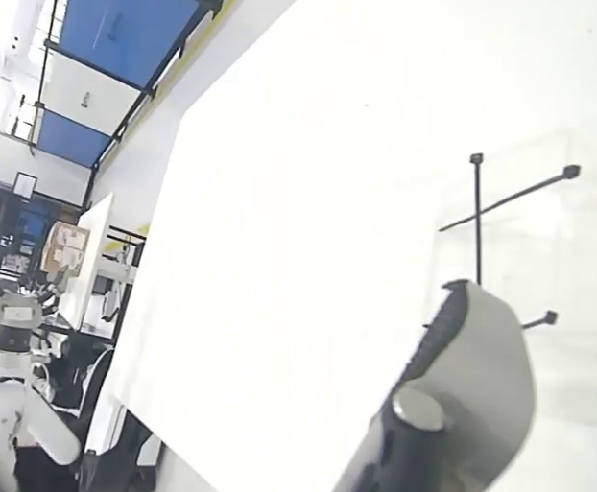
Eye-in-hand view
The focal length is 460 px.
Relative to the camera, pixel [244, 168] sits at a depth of 55.9 centimetres.
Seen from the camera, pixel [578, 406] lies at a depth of 21.4 centimetres.
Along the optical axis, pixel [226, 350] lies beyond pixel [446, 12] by 8.8 centimetres.
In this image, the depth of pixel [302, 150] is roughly 46.3 centimetres.
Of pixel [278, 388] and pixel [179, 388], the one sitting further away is pixel [179, 388].
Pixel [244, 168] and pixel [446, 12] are 26.4 centimetres apart.
